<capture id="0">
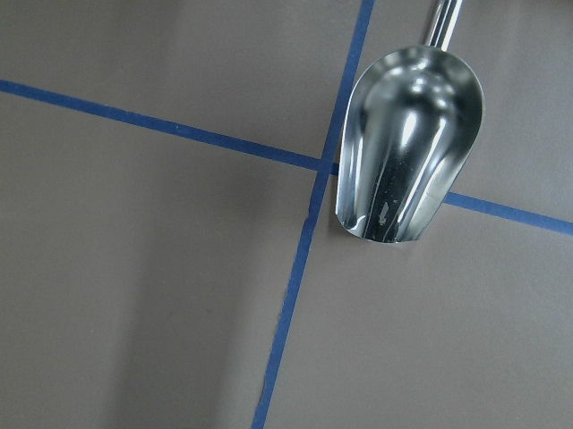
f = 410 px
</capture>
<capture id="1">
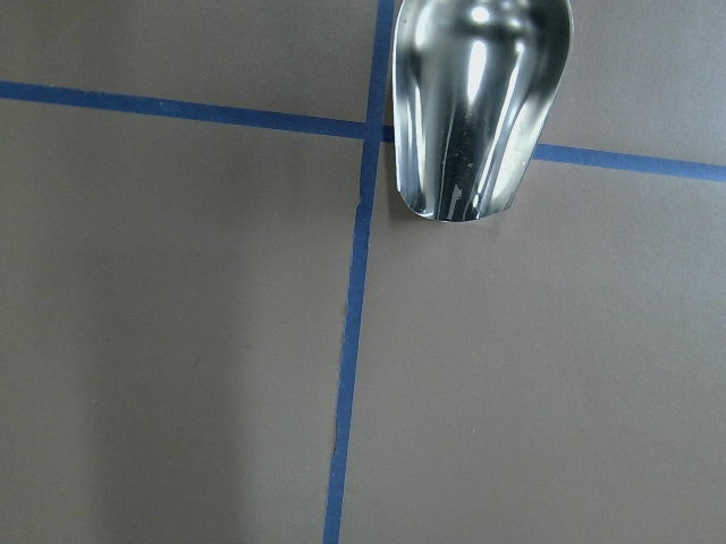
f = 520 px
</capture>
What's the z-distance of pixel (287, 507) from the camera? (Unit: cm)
33 cm.
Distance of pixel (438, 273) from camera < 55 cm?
Yep.
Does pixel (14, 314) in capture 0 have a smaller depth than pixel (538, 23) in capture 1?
Nope.
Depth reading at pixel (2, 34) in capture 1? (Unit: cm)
30 cm.
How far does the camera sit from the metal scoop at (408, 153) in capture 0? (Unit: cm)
31 cm.
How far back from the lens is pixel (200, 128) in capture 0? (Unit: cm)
34 cm.
